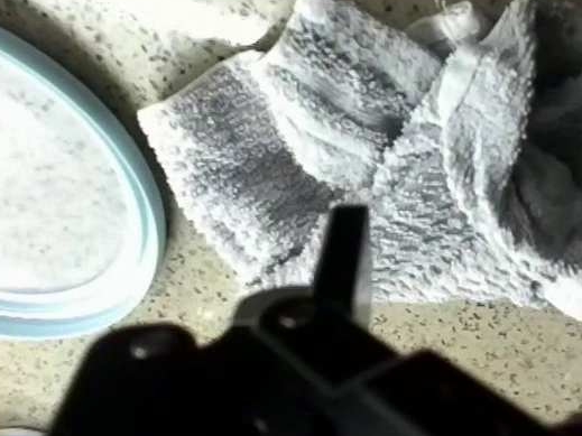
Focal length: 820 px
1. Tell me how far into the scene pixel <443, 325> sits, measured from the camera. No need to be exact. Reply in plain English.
Its depth is about 38 centimetres.
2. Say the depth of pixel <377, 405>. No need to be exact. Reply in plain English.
9 centimetres, roughly.
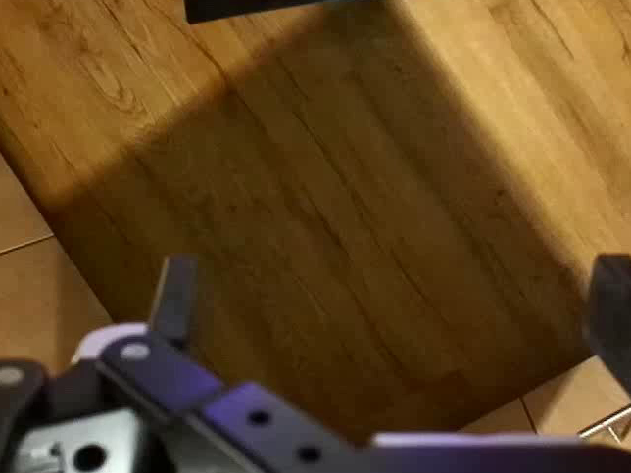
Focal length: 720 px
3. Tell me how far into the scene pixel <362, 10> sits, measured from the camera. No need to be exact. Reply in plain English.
Its depth is about 125 centimetres.
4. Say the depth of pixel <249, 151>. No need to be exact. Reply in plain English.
131 centimetres, roughly.
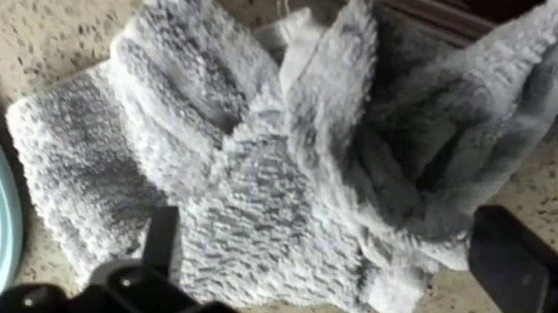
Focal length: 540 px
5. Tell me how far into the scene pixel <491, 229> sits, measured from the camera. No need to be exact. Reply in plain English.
Its depth is about 15 centimetres.
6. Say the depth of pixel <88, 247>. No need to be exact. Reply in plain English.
22 centimetres, roughly.
